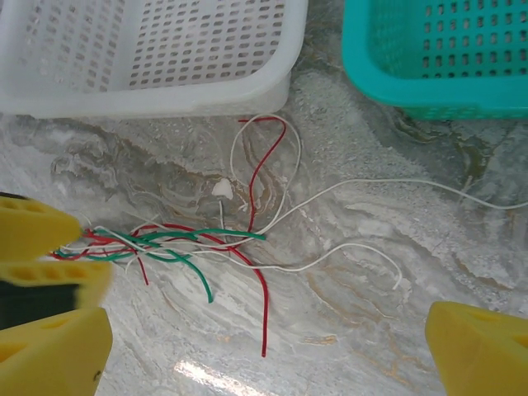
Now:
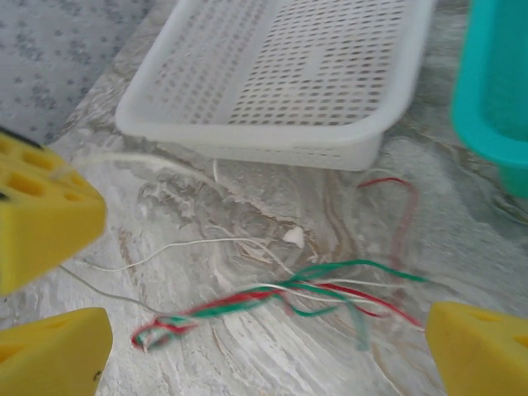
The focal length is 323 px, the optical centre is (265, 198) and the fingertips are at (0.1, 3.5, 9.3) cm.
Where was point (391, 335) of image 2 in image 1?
[321, 263]
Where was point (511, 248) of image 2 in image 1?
[412, 167]
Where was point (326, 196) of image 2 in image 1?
[246, 143]
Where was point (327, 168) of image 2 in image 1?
[242, 114]
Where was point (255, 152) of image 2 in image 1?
[163, 110]
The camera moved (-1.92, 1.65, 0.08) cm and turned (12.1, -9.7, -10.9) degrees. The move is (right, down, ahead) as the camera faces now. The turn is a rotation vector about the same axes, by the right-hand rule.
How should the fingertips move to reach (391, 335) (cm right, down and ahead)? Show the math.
Same point in image 1: (321, 263)
Lens distortion: small
Without the rotation = (321, 263) rotated by (-12.1, 9.7, 10.9) degrees = (364, 359)
Disparity in x = 364 - 391 = -27 px
Pixels from centre = 364 - 265 = 99 px
Depth = (focal length * move right - pixels from centre * move ahead) / disparity = (323 * (-1.92) - 99 * 0.08) / (-27) = (-620.16 - 7.92) / (-27) = -628.08 / (-27) = 23.3 cm
Right of the camera ~ 9.2 cm
Down from the camera ~ 10.0 cm
From the fingertips = (right, down, depth) - fingertips = (9.2, 10.0, 23.3) - (0.1, 3.5, 9.3) = (9.1, 6.5, 14.0) cm
Between the fingers? no
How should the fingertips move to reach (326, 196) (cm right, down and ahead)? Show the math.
Same point in image 1: (246, 143)
Lens distortion: small
Without the rotation = (246, 143) rotated by (-12.1, 9.7, 10.9) degrees = (305, 214)
Disparity in x = 305 - 326 = -21 px
Pixels from centre = 305 - 265 = 40 px
Depth = (focal length * move right - pixels from centre * move ahead) / disparity = (323 * (-1.92) - 40 * 0.08) / (-21) = (-620.16 - 3.2) / (-21) = -623.36 / (-21) = 29.7 cm
Right of the camera = (x - centre x) * depth / focal length = (326 - 265) * 29.7 / 323 = 5.6 cm
Down from the camera = (y - centre y) * depth / focal length = (196 - 198) * 29.7 / 323 = -0.2 cm
From the fingertips = (right, down, depth) - fingertips = (5.6, -0.2, 29.7) - (0.1, 3.5, 9.3) = (5.5, -3.7, 20.4) cm
Between the fingers? no
